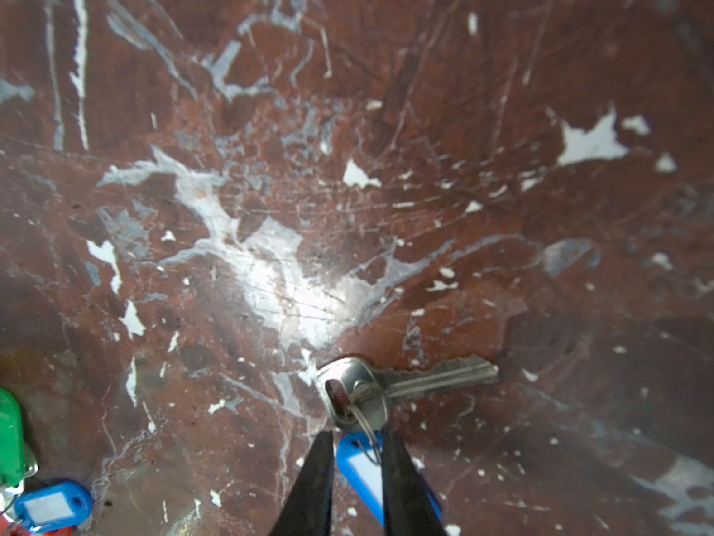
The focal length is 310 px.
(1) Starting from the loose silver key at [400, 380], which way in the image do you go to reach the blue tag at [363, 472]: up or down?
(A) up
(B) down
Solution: B
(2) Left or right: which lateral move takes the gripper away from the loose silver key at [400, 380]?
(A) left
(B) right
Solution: A
